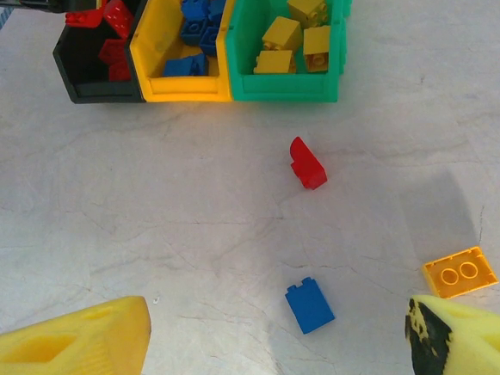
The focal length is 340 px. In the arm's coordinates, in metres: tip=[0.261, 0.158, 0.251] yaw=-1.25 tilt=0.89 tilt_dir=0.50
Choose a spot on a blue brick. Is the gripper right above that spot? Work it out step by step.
Blue brick: pixel (311, 309)
Spot straight below the gripper: (335, 327)
Error right in the image ≈ -0.019 m
Error up in the image ≈ 0.015 m
Image right, in the arm's axes = (cos(yaw), sin(yaw)) = (cos(-1.25), sin(-1.25)) = (0.315, -0.949)
Image up, in the arm's axes = (-sin(yaw), cos(yaw)) = (0.949, 0.315)
Move = error right × image right + error up × image up = -0.019 × (0.315, -0.949) + 0.015 × (0.949, 0.315) = (0.008, 0.023) m
Target = tip + move = (0.261, 0.158) + (0.008, 0.023) = (0.269, 0.181) m
Distance to move = √(0.008² + 0.023²) = 0.024 m
Lined up (within 0.02 m)? 0.024 ≥ 0.02, so no
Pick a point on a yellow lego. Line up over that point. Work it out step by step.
Yellow lego: pixel (306, 4)
Spot straight below the gripper: (335, 327)
Error right in the image ≈ 0.000 m
Error up in the image ≈ 0.361 m
Image right, in the arm's axes = (cos(yaw), sin(yaw)) = (cos(-1.25), sin(-1.25)) = (0.315, -0.949)
Image up, in the arm's axes = (-sin(yaw), cos(yaw)) = (0.949, 0.315)
Move = error right × image right + error up × image up = 0.000 × (0.315, -0.949) + 0.361 × (0.949, 0.315) = (0.343, 0.114) m
Target = tip + move = (0.261, 0.158) + (0.343, 0.114) = (0.604, 0.272) m
Distance to move = √(0.343² + 0.114²) = 0.361 m
Lined up already (within 0.02 m)? 0.361 ≥ 0.02, so no
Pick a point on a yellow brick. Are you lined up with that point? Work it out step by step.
Yellow brick: pixel (272, 62)
Spot straight below the gripper: (335, 327)
Error right in the image ≈ -0.045 m
Error up in the image ≈ 0.283 m
Image right, in the arm's axes = (cos(yaw), sin(yaw)) = (cos(-1.25), sin(-1.25)) = (0.315, -0.949)
Image up, in the arm's axes = (-sin(yaw), cos(yaw)) = (0.949, 0.315)
Move = error right × image right + error up × image up = -0.045 × (0.315, -0.949) + 0.283 × (0.949, 0.315) = (0.254, 0.132) m
Target = tip + move = (0.261, 0.158) + (0.254, 0.132) = (0.515, 0.290) m
Distance to move = √(0.254² + 0.132²) = 0.286 m
Lined up (within 0.02 m)? 0.286 ≥ 0.02, so no
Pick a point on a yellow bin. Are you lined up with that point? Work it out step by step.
Yellow bin: pixel (156, 43)
Spot straight below the gripper: (335, 327)
Error right in the image ≈ -0.191 m
Error up in the image ≈ 0.332 m
Image right, in the arm's axes = (cos(yaw), sin(yaw)) = (cos(-1.25), sin(-1.25)) = (0.315, -0.949)
Image up, in the arm's axes = (-sin(yaw), cos(yaw)) = (0.949, 0.315)
Move = error right × image right + error up × image up = -0.191 × (0.315, -0.949) + 0.332 × (0.949, 0.315) = (0.255, 0.286) m
Target = tip + move = (0.261, 0.158) + (0.255, 0.286) = (0.516, 0.444) m
Distance to move = √(0.255² + 0.286²) = 0.383 m
Lined up (within 0.02 m)? 0.383 ≥ 0.02, so no
